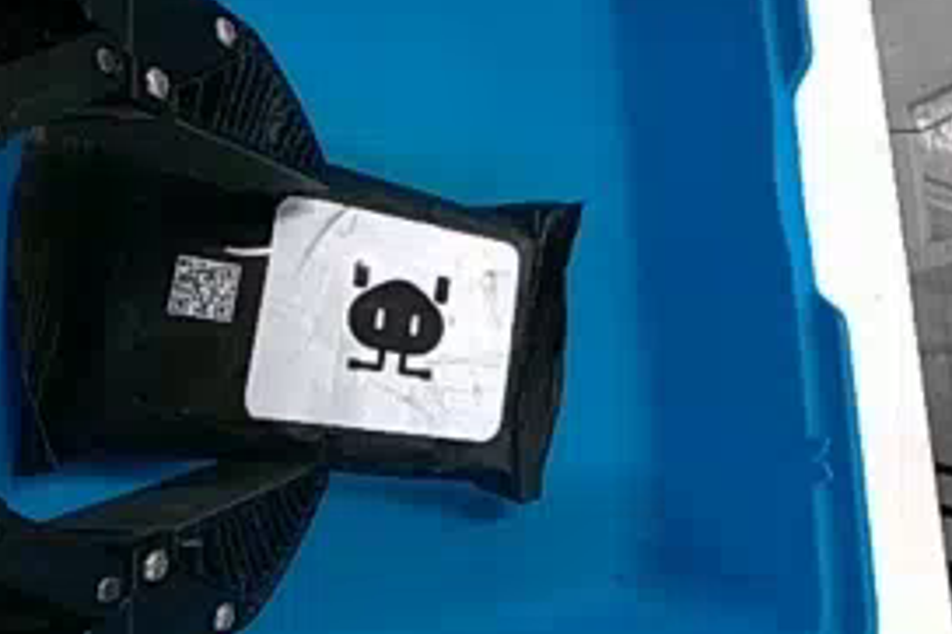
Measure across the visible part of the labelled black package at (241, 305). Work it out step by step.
True span: about 13.2 cm
Opposite edges: (12, 293), (564, 324)
Span in pixels = sqrt((564 - 12)^2 + (324 - 293)^2) = 553 px
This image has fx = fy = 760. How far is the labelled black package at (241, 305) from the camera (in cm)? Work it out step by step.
Depth = focal length * true span / span in pixels = 760 * 13.2 / 553 = 18.1 cm
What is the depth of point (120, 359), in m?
0.165
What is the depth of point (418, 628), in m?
0.220
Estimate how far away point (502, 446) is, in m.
0.201
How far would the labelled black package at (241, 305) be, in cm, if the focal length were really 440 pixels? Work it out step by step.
Depth = focal length * true span / span in pixels = 440 * 13.2 / 553 = 10.5 cm
